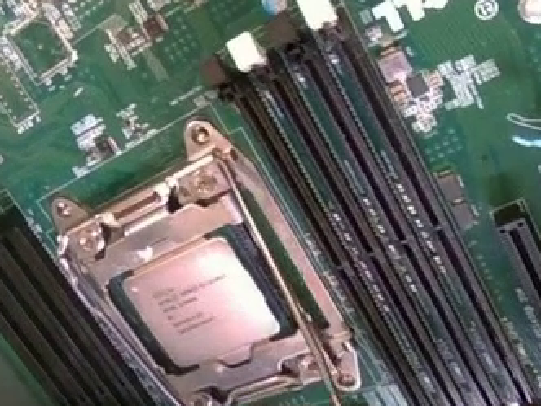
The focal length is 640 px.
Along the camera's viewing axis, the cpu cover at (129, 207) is 198 mm out.
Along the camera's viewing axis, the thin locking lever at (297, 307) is 201 mm out.
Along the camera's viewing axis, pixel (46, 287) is 218 mm out.
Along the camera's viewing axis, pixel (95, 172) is 202 mm out.
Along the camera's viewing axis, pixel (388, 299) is 194 mm out.
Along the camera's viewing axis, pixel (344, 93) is 176 mm out.
